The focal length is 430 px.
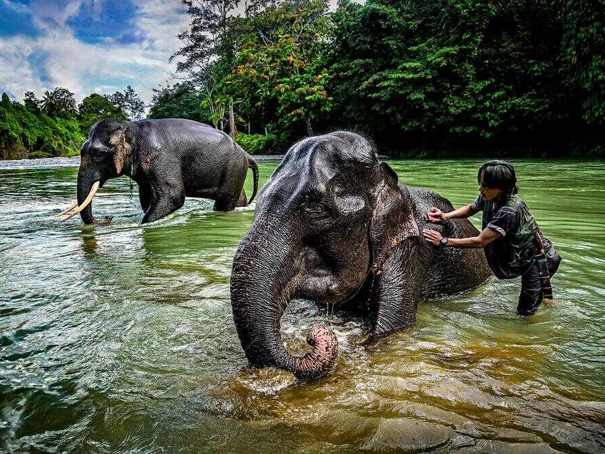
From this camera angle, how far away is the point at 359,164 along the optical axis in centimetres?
247

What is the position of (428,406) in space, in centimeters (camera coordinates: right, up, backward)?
(59, -83, -204)

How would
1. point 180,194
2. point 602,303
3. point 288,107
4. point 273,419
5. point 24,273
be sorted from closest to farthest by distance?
point 273,419 < point 602,303 < point 24,273 < point 180,194 < point 288,107

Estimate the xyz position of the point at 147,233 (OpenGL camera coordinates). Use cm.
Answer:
(-226, -9, -626)

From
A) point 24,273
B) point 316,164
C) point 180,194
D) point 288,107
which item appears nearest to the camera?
point 316,164

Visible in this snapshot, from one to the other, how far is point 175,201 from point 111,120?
5.26 ft

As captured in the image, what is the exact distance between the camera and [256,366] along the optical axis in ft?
6.79

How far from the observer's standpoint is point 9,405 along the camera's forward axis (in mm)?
1973

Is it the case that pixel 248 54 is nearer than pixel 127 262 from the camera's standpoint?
No

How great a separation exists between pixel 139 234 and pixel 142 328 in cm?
355

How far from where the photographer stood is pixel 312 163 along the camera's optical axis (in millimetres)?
2311

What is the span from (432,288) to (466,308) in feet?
1.02

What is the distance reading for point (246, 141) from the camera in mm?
40551

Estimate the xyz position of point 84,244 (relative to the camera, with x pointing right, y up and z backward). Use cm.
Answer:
(-279, -23, -547)

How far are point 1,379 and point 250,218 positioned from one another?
5383 millimetres

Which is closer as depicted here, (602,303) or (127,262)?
(602,303)

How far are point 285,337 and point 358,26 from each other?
28730 mm

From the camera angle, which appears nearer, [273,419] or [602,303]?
[273,419]

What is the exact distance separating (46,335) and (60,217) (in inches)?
207

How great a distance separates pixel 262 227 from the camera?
2.18m

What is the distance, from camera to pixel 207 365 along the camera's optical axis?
2388mm

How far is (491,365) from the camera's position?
2446mm

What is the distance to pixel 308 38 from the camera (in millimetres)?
34154
